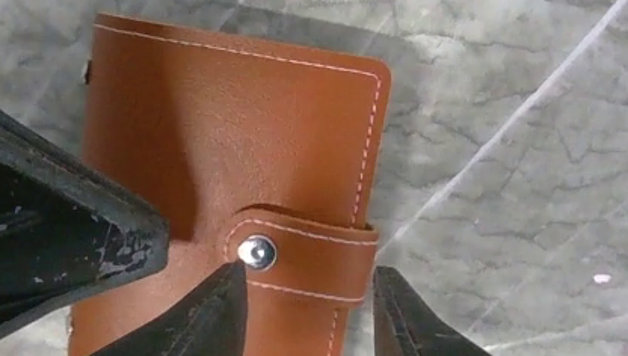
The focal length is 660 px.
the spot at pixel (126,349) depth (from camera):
9.4 centimetres
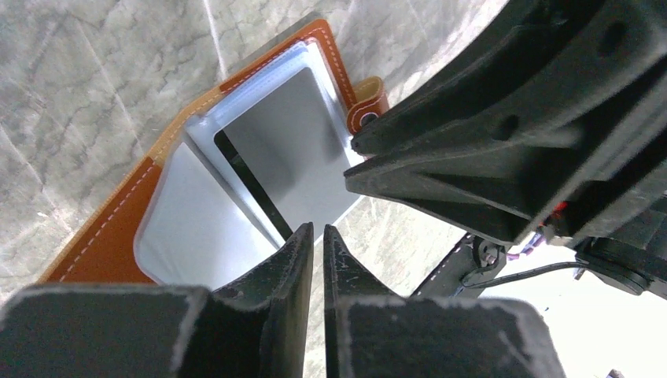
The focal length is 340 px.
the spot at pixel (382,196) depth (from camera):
16.1 centimetres
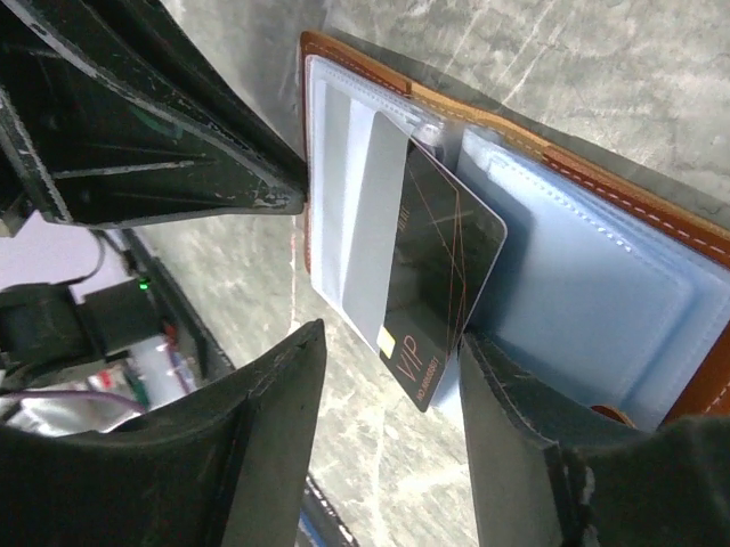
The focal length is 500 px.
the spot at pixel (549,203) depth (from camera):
10.5 centimetres
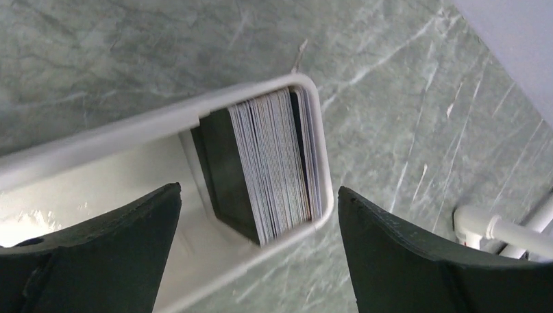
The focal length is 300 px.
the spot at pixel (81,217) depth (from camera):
17.0 centimetres
